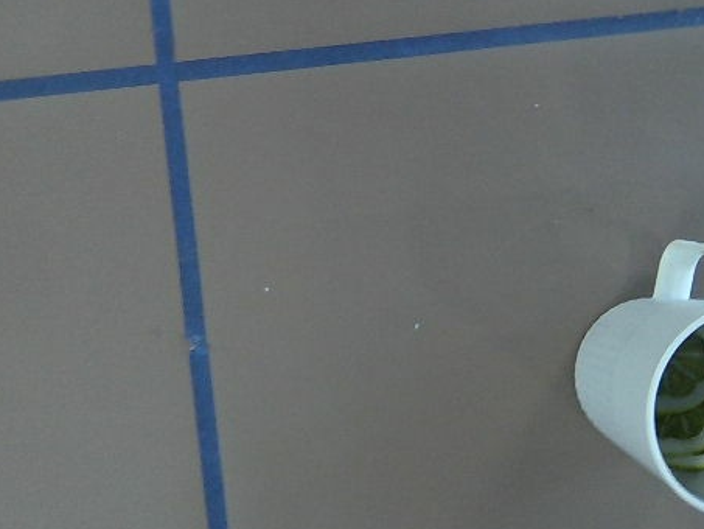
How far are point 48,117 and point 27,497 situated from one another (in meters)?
0.188

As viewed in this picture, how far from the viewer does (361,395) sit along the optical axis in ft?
1.211

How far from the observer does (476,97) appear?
37.1cm

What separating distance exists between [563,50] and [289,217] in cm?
16.6

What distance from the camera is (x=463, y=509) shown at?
37.0 centimetres

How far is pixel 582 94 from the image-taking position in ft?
1.222

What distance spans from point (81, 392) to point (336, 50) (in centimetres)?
21.4

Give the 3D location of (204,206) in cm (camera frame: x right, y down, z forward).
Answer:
(-7.4, -2.9, 36.8)

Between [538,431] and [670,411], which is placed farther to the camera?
[538,431]

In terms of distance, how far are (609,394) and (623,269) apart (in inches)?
3.21

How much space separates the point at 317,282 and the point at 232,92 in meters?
0.105

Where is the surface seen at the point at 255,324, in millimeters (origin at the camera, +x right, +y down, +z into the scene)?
(-49, 30, 368)

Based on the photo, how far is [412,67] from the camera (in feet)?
1.216

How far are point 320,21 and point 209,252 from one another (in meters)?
0.130

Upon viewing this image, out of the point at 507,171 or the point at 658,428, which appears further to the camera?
the point at 507,171

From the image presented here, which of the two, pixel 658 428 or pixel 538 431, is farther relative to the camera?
pixel 538 431

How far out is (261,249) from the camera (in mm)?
368

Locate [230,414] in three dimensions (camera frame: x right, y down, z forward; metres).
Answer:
(-0.061, 0.076, 0.368)

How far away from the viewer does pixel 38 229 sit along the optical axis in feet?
1.199

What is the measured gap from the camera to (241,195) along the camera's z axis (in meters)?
0.368

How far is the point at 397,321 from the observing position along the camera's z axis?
370 millimetres
